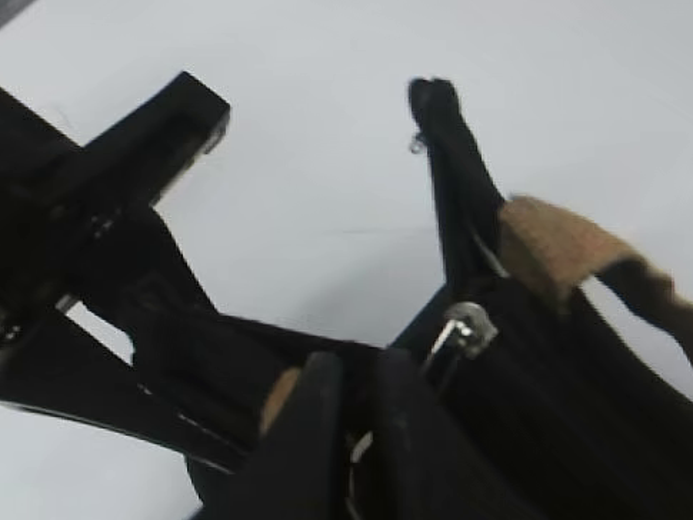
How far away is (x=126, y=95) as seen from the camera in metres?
0.46

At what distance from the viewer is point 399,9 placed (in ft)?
1.47

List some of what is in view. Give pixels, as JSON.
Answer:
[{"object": "metal slider", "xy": [465, 332]}]

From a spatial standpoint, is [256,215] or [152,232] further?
[256,215]

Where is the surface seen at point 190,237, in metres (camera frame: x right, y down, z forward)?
(-0.085, -0.012, 0.387)

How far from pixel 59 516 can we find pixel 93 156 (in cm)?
20.0

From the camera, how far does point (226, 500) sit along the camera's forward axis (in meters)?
0.08

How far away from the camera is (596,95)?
38.0cm

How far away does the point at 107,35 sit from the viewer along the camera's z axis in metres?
0.49

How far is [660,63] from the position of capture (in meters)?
0.38

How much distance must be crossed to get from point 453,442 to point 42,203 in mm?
134

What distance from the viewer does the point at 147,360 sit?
0.18 meters

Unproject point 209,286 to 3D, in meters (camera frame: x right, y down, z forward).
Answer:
(-0.071, 0.014, 0.368)

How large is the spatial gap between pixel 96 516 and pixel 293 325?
0.12 m

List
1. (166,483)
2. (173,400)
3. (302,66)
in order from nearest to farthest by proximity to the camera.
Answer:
(173,400), (166,483), (302,66)

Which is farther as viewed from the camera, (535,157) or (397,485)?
(535,157)

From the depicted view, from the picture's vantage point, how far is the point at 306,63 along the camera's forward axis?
0.44 meters

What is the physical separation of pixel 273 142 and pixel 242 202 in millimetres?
44
